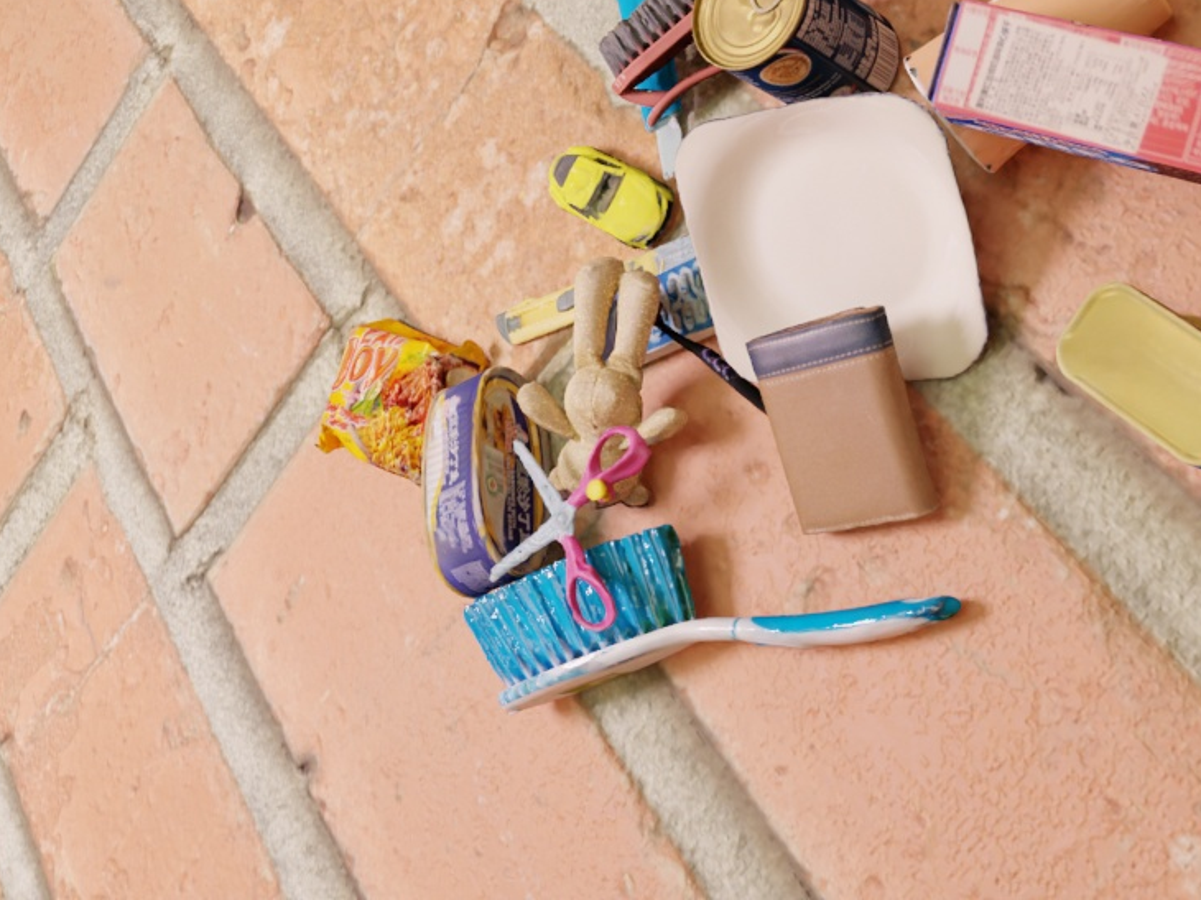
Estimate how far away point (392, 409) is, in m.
1.051
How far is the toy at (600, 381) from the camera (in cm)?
91.1
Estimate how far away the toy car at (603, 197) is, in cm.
99.3
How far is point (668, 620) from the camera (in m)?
0.835
